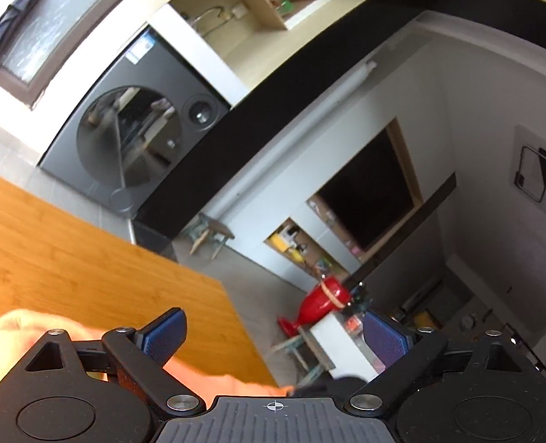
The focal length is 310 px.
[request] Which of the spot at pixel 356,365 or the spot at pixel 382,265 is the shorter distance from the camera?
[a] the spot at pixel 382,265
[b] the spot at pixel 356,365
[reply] [b]
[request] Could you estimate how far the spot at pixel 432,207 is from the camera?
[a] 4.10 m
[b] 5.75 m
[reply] [a]
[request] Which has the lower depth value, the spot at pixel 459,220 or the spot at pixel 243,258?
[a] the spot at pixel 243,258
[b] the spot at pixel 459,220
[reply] [a]
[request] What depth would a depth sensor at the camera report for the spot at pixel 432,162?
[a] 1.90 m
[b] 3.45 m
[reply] [b]
